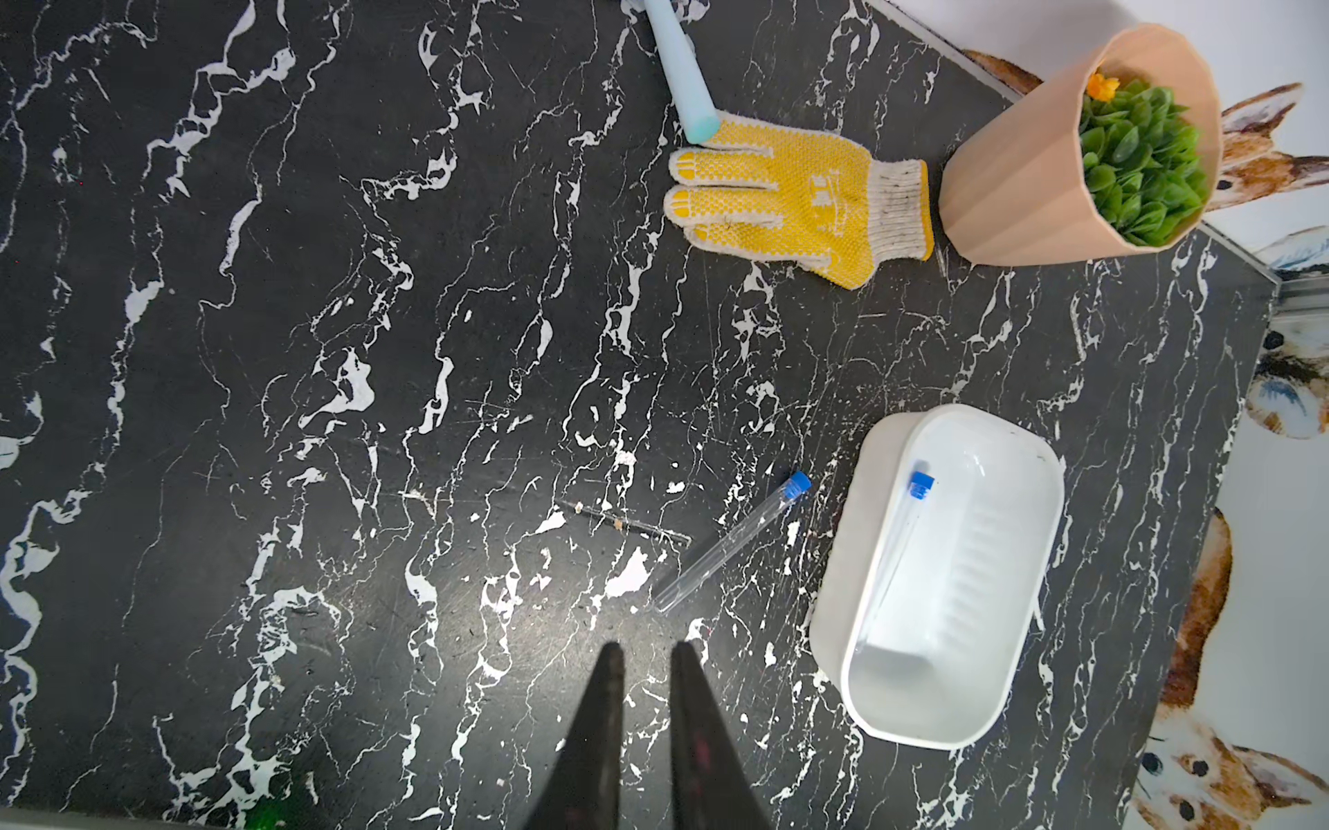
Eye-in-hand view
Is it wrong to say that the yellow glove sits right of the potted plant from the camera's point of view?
Yes.
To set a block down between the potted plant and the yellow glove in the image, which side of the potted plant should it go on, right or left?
Left.
